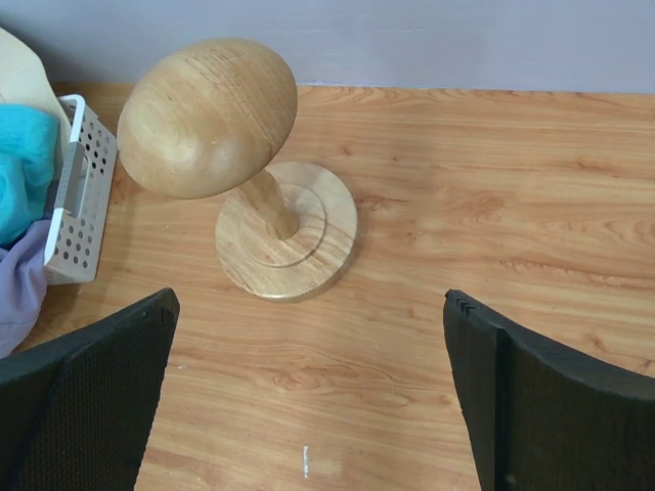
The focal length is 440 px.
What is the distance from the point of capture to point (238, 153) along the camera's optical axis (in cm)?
25.9

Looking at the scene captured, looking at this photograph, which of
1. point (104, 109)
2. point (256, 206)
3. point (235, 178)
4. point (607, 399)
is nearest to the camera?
point (607, 399)

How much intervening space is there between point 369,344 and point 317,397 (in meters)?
0.07

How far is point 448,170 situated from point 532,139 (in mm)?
91

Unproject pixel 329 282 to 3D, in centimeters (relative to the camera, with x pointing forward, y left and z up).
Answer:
(43.7, -0.2, -3.7)

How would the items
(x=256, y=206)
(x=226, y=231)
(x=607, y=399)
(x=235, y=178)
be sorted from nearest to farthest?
(x=607, y=399) → (x=235, y=178) → (x=256, y=206) → (x=226, y=231)

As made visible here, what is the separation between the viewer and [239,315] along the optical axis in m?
0.46

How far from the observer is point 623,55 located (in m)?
0.41

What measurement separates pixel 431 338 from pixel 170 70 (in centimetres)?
30.8

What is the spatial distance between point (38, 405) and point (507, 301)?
1.295 feet

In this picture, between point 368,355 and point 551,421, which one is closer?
point 551,421

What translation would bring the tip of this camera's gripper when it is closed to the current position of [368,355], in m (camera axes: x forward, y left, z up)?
(0.267, -0.045, -0.085)

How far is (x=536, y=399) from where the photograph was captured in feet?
0.27

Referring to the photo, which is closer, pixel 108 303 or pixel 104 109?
pixel 108 303

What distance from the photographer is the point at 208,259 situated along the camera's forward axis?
487 millimetres

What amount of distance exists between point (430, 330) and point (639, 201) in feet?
0.76

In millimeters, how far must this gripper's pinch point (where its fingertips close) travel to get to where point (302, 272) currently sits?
286

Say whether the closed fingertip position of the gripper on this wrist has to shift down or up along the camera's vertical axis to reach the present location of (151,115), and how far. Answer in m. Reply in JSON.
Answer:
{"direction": "up", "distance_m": 0.097}

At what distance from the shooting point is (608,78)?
1.435 feet

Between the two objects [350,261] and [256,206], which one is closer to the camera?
[256,206]

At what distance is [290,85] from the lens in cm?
28.0

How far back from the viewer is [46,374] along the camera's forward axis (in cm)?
8.0

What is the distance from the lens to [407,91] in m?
0.51

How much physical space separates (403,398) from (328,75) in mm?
366

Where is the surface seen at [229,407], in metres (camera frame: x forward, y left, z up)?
(0.425, 0.094, -0.157)

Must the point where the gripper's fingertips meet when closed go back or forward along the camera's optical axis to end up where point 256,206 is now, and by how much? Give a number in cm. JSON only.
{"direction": "forward", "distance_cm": 22.9}

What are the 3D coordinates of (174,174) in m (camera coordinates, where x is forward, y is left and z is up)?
(0.253, 0.088, 0.041)
